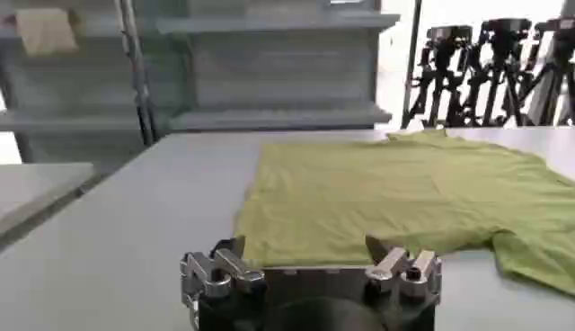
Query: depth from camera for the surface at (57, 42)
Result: about 109.1 cm
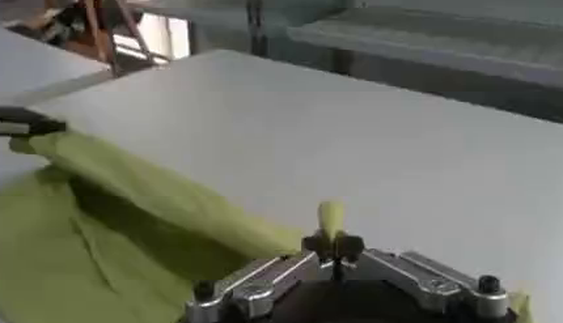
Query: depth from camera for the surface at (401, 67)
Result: about 147.6 cm
